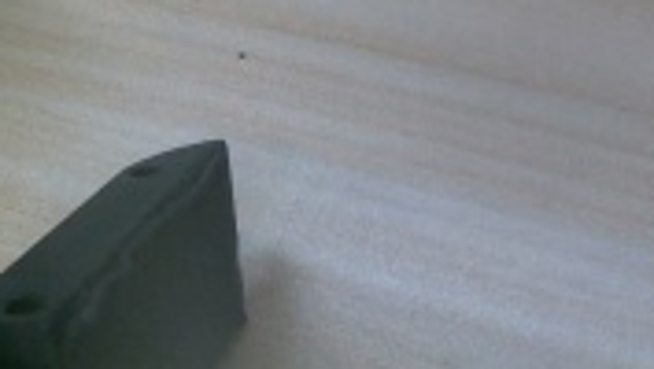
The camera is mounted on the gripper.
The distance between the camera and the spot at <127, 297> comes out to 7cm.
The distance separating the spot at <519, 337> and the spot at <145, 230> is roughly 5cm.
The camera sees the spot at <519, 337> at a depth of 10cm.
Measured point to point, the spot at <297, 57> and the spot at <127, 297> are 6cm apart.
